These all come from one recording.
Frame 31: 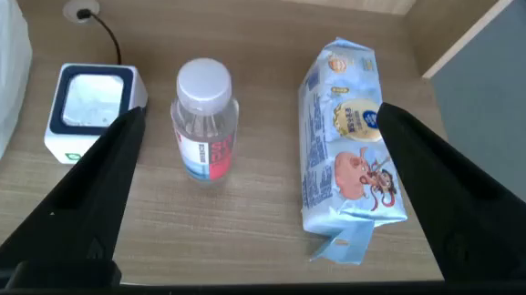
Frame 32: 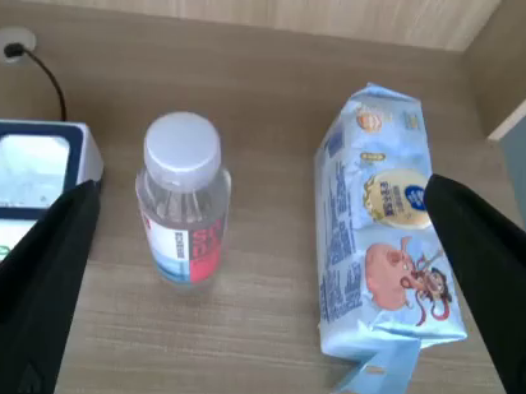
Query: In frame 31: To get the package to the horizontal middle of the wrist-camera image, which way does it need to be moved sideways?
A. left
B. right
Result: A.
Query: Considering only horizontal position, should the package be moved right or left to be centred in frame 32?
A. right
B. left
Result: B.
